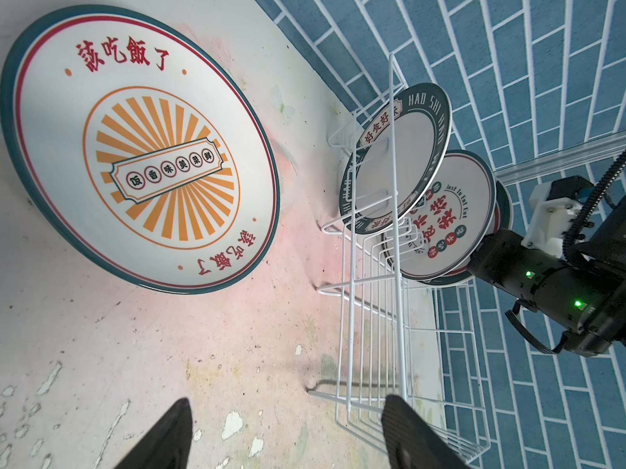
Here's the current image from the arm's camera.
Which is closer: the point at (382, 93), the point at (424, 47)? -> The point at (424, 47).
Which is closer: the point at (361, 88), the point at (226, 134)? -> The point at (226, 134).
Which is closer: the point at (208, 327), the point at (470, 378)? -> The point at (208, 327).
